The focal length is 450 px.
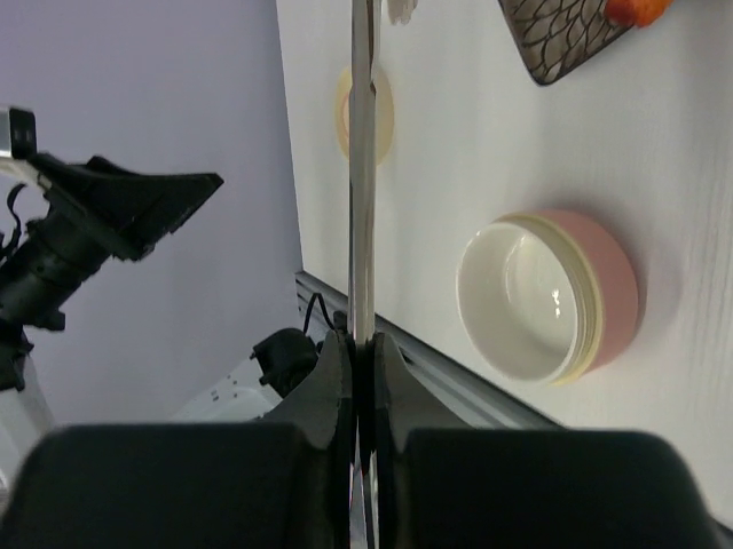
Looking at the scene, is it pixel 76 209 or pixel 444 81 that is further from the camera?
pixel 444 81

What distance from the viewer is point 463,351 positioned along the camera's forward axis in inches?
17.36

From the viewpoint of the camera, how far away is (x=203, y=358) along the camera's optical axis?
86.8 centimetres

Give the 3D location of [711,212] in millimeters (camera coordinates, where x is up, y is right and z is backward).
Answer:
(34, 174, -226)

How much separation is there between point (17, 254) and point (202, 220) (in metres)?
0.445

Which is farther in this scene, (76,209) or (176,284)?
(176,284)

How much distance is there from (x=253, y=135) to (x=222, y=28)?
6.99 inches

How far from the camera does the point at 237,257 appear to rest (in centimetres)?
85.1

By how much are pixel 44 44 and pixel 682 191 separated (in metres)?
0.812

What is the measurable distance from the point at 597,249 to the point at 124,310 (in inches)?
30.27

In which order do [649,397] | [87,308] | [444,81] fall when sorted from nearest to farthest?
[649,397] < [444,81] < [87,308]

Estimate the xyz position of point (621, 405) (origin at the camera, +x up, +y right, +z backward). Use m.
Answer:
(-0.083, 0.166, -0.294)

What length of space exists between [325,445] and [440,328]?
41.4 cm

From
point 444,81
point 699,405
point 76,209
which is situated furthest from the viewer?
point 444,81

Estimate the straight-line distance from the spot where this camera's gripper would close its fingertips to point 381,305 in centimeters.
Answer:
43.2

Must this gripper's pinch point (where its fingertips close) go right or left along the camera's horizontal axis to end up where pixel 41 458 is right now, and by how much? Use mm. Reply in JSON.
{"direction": "left", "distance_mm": 22}

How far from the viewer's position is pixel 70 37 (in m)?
0.653

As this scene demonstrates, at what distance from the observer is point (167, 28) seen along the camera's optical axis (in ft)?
2.321

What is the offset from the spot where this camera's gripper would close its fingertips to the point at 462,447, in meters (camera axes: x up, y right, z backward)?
(0.006, 0.009, 0.113)

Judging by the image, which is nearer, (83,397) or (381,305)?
(381,305)

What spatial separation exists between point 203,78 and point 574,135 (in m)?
0.666

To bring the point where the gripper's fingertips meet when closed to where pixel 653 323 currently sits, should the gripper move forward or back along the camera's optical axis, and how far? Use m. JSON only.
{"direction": "forward", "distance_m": 0.115}

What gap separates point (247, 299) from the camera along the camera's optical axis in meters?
0.882

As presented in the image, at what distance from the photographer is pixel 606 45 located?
0.234 metres

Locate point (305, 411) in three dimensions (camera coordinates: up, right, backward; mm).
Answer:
(-24, -12, -81)

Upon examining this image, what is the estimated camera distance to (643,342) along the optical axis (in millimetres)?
272

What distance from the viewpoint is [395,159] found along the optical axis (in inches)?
19.17
